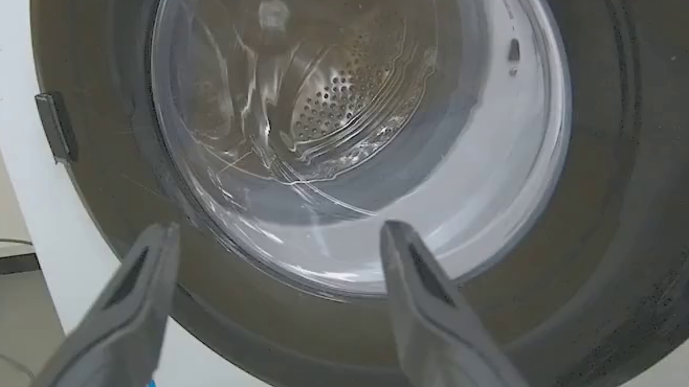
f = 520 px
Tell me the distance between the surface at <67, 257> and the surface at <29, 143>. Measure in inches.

About 5.0 in.

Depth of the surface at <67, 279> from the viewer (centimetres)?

51.1 cm or so.

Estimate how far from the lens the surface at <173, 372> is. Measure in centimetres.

Roughly 59.4 cm from the viewpoint.

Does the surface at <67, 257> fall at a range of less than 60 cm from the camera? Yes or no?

Yes

